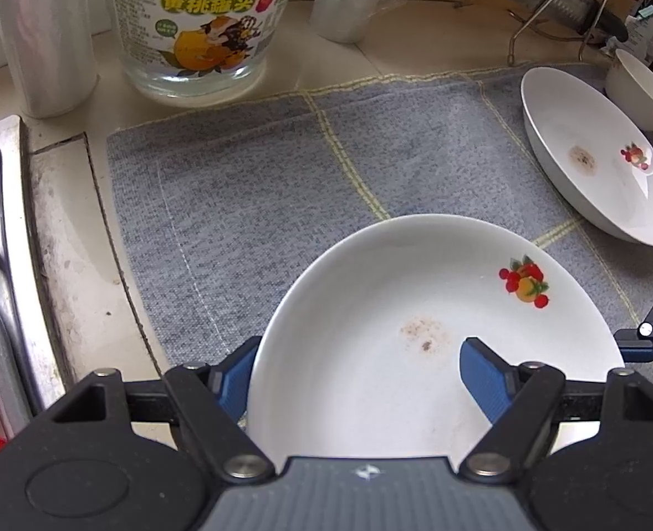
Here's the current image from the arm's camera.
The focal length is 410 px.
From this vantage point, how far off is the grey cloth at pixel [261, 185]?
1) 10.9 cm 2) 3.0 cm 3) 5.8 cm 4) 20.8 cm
4
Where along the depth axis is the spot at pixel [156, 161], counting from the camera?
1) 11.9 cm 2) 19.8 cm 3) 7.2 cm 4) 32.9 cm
2
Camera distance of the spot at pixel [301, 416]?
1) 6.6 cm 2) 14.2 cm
2
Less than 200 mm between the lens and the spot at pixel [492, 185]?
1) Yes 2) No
2
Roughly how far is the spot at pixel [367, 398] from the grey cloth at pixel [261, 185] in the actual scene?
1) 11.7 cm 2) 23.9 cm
1
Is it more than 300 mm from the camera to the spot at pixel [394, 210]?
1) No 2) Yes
1
